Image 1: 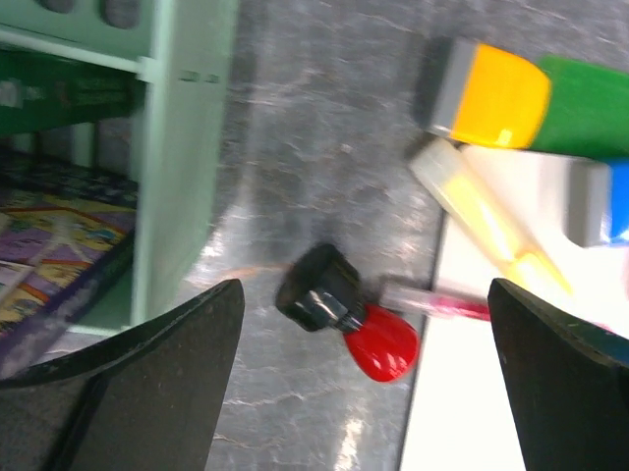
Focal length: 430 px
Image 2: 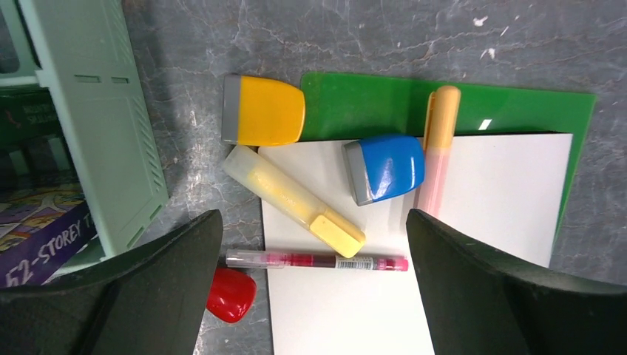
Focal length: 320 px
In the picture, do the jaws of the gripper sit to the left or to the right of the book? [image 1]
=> right
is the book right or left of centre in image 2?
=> left
